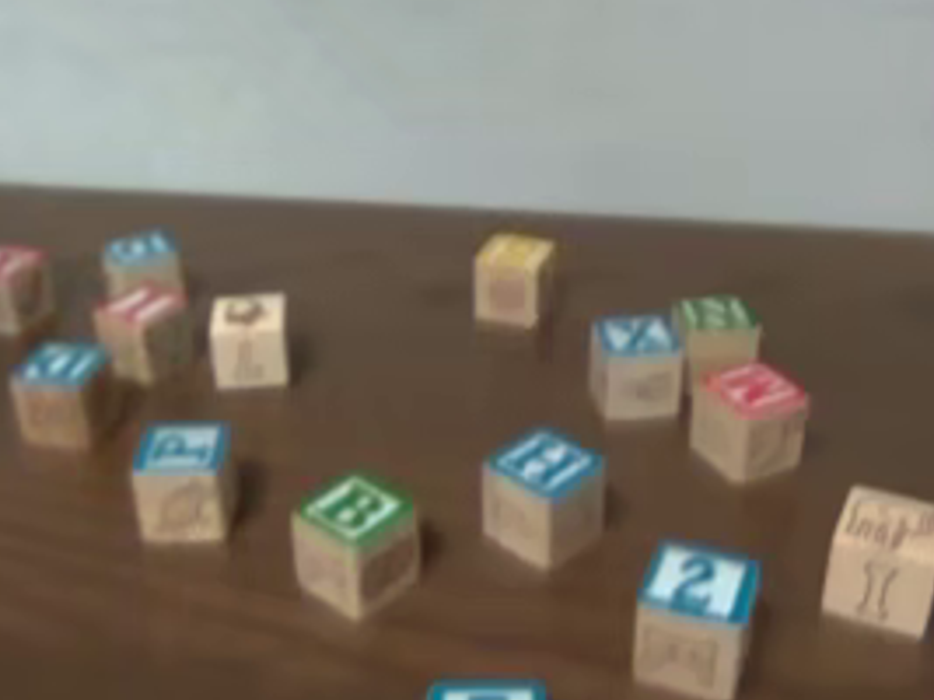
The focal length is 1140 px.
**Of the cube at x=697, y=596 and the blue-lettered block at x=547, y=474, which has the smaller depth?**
cube

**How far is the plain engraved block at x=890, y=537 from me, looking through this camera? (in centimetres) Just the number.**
33.6

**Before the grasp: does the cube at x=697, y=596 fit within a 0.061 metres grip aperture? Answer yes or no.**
Yes.

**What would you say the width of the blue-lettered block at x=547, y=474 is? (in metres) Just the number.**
0.039

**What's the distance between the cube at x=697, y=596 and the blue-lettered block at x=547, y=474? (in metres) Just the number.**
0.068

